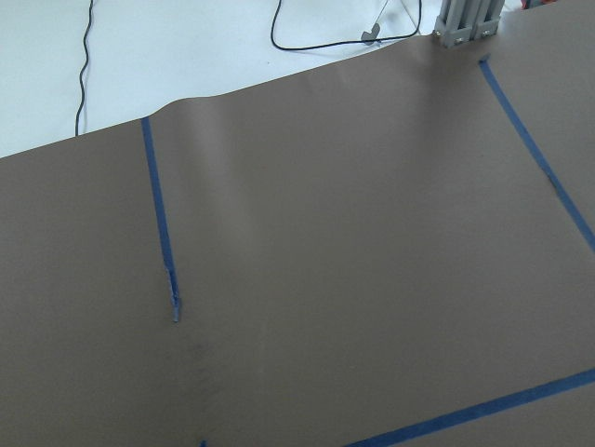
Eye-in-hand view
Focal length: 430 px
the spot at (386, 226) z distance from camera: 16.8 inches
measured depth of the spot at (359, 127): 18.8 inches
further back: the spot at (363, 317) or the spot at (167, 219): The spot at (167, 219)
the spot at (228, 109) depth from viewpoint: 19.9 inches
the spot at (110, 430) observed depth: 14.8 inches
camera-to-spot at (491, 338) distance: 14.8 inches
